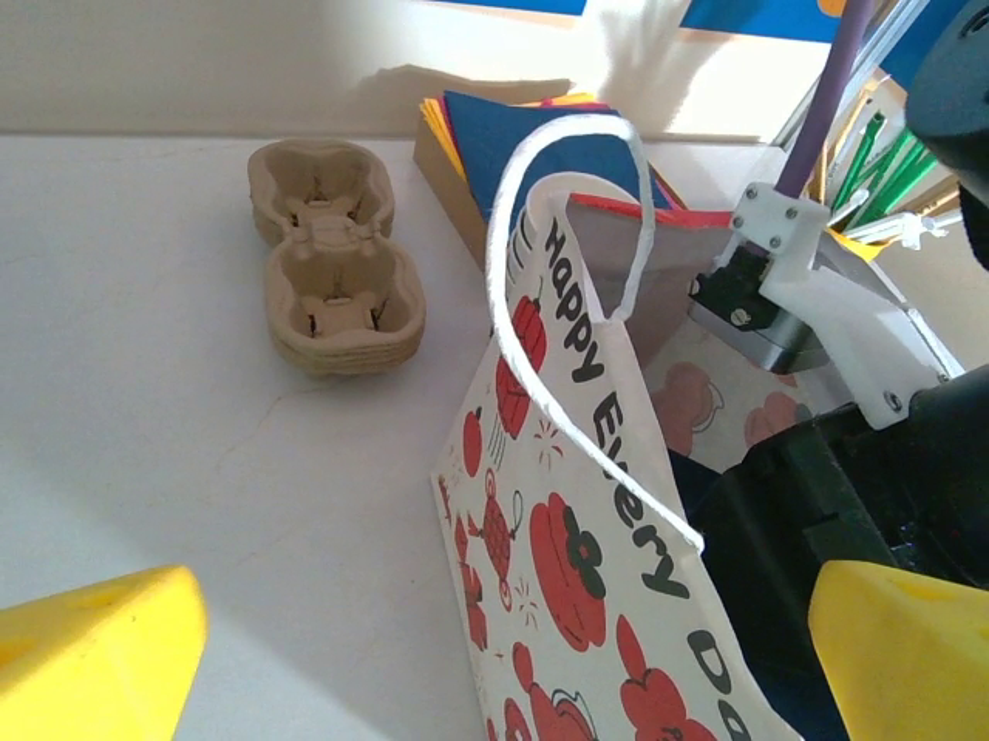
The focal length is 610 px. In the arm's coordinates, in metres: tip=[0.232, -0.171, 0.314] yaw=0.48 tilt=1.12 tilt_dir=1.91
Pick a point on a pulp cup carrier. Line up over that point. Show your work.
Pulp cup carrier: at (333, 257)
Spot straight below the gripper: below the image
Gap right in the image ~ -0.062 m
Gap up in the image ~ 0.302 m
Image right, in the arm's axes = (cos(yaw), sin(yaw)) = (cos(0.48), sin(0.48)) = (0.887, 0.462)
Image up, in the arm's axes = (-sin(yaw), cos(yaw)) = (-0.462, 0.887)
Move = gap right * image right + gap up * image up = -0.062 * (0.887, 0.462) + 0.302 * (-0.462, 0.887) = (-0.195, 0.239) m
New position = tip + move = (0.232, -0.171) + (-0.195, 0.239) = (0.037, 0.068) m
Length of the move = sqrt((-0.195)**2 + 0.239**2) = 0.308 m
Lined up before the move (within 0.02 m)? 0.308 >= 0.02, so no
